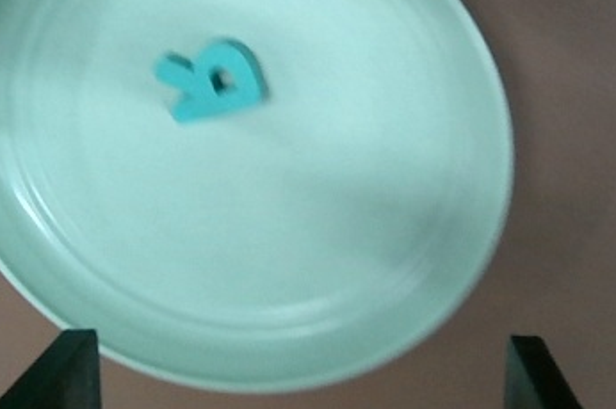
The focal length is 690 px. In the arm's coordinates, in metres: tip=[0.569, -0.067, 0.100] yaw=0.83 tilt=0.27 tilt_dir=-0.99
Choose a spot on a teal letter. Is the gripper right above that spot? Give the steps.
Teal letter: pixel (210, 80)
Where the gripper would land: (338, 177)
Gap right in the picture: about -0.043 m
Gap up in the picture: about 0.042 m
Picture right, in the arm's axes = (cos(yaw), sin(yaw)) = (cos(0.83), sin(0.83)) = (0.675, 0.738)
Picture up, in the arm's axes = (-sin(yaw), cos(yaw)) = (-0.738, 0.675)
Move = gap right * picture right + gap up * picture up = -0.043 * (0.675, 0.738) + 0.042 * (-0.738, 0.675) = (-0.060, -0.003) m
Target = tip + move = (0.569, -0.067) + (-0.060, -0.003) = (0.509, -0.070) m
Distance to move = sqrt((-0.060)^2 + (-0.003)^2) = 0.060 m
Lined up (within 0.02 m)? 0.060 >= 0.02, so no
